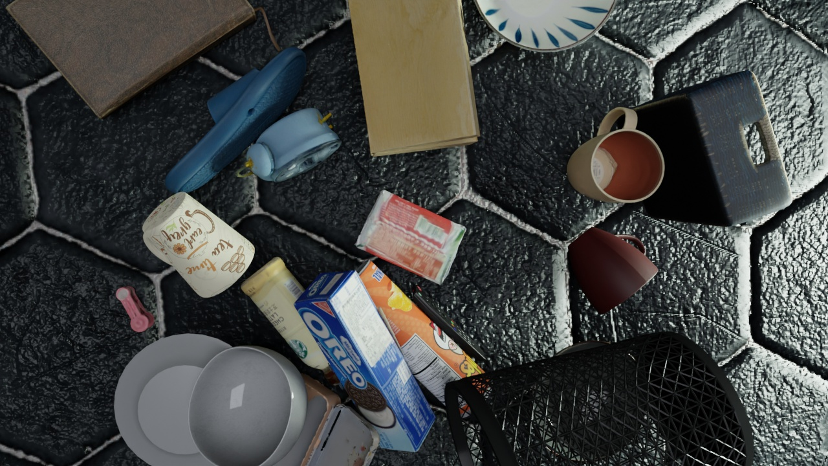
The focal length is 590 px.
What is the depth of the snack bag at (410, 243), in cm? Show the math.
Edge pixels: (367, 217), (455, 257)
Physical size parallel to the image plane: about 11.6 cm
Apparent size = sqrt((455 - 367)^2 + (257 - 217)^2) = 97 px
Depth = focal length * physical size / apparent size = 590 * 11.6 / 97 = 70.6 cm
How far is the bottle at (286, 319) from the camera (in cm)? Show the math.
Edge pixels: (253, 274), (338, 383)
Physical size parallel to the image plane: about 16.2 cm
Apparent size = sqrt((338 - 253)^2 + (383 - 274)^2) = 138 px
Depth = focal length * physical size / apparent size = 590 * 16.2 / 138 = 69.3 cm
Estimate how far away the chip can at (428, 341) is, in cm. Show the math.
Edge pixels: (361, 266), (470, 376)
Physical size parallel to the image plane: about 18.5 cm
Apparent size = sqrt((470 - 361)^2 + (376 - 266)^2) = 155 px
Depth = focal length * physical size / apparent size = 590 * 18.5 / 155 = 70.4 cm
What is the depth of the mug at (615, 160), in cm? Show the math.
Edge pixels: (567, 163), (664, 163)
Physical size parallel to the image plane: about 11.5 cm
Apparent size = 664 - 567 = 97 px
Depth = focal length * physical size / apparent size = 590 * 11.5 / 97 = 69.9 cm
